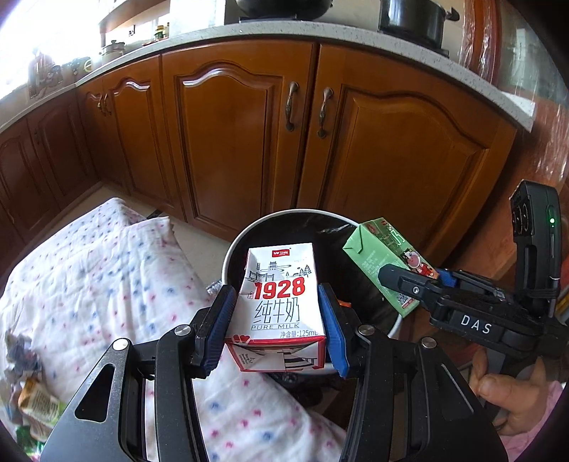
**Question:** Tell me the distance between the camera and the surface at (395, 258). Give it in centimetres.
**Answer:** Around 15.8 centimetres.

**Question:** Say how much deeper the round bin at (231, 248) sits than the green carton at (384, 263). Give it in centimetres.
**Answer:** Depth difference is 6.5 centimetres.

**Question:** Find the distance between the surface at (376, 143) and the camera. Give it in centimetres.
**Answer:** Roughly 38.2 centimetres.

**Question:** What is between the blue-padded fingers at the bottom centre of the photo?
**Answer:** A white and red package marked 1928

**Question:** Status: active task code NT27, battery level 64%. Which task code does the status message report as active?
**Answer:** The active task code is NT27.

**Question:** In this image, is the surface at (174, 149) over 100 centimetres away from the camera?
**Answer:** no

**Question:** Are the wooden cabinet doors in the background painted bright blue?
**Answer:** No, the cabinet doors are brown.

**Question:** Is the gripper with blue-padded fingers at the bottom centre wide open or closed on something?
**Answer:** It is closed on something.

